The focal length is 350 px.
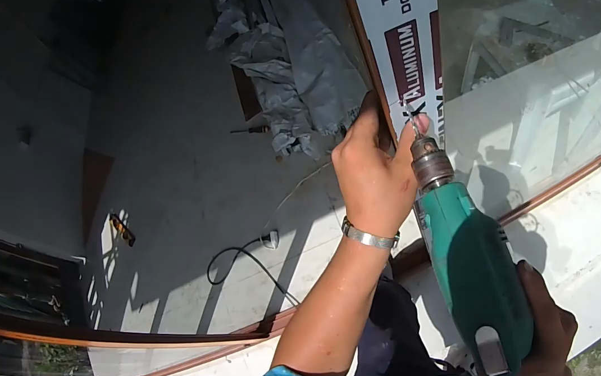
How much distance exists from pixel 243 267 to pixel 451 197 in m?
1.263

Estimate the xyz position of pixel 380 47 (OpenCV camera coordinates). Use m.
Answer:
(0.051, -0.095, 0.216)

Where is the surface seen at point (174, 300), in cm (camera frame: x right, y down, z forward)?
(-60.3, 50.2, 146.3)

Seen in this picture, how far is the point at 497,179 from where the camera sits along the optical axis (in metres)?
1.120

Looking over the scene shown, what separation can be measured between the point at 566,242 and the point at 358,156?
1.114 meters

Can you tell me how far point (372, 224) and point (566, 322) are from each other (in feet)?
0.602

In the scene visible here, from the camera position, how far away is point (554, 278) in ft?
3.191

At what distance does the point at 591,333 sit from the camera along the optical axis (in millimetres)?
915

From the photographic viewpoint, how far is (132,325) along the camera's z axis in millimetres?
1480

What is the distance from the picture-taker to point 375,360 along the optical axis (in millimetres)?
559

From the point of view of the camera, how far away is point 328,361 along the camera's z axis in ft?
1.027

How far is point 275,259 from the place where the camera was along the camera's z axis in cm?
134.9

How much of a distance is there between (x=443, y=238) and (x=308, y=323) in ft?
0.560

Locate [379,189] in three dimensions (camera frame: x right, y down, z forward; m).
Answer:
(0.066, 0.001, 0.284)

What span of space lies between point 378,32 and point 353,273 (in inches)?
8.05

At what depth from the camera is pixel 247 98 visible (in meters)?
1.704

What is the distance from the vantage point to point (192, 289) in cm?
144.0
